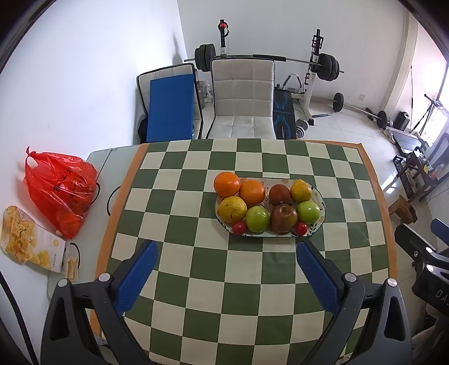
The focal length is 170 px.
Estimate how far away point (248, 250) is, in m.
0.371
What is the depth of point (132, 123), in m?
0.931
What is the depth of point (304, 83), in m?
1.683
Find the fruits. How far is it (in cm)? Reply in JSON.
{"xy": [283, 218], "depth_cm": 33.9}
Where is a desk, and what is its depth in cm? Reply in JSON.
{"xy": [96, 160], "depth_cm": 57.9}
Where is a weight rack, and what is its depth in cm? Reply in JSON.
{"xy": [315, 56], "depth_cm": 120.6}
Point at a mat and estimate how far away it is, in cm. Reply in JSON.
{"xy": [179, 252], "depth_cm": 37.6}
